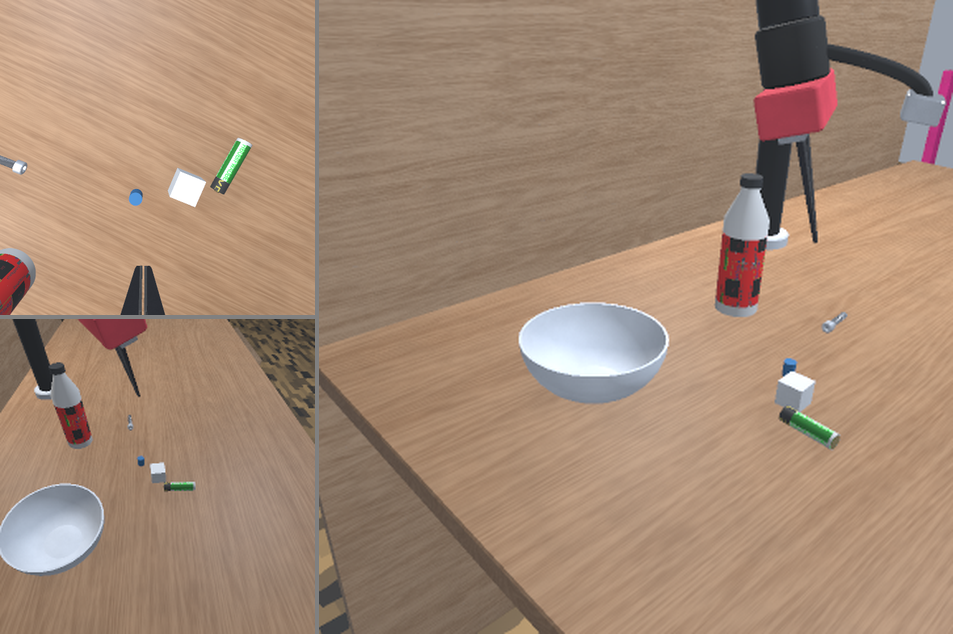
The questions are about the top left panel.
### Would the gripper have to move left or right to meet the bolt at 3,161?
left

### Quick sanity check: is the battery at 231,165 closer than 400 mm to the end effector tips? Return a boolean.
true

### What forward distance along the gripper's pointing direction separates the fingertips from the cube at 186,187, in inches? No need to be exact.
approximately 6 in

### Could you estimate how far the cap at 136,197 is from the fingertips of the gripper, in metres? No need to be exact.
approximately 0.16 m

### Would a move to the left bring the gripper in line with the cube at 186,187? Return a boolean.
false

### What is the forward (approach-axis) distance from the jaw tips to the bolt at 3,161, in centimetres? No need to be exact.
approximately 17 cm

